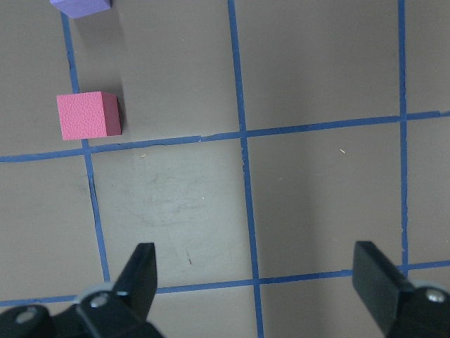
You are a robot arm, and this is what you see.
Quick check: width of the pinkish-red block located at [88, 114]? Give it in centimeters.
The pinkish-red block located at [88, 114] is roughly 7.5 cm across.
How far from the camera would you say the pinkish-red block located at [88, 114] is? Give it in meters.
The range from the camera to the pinkish-red block located at [88, 114] is 0.433 m.
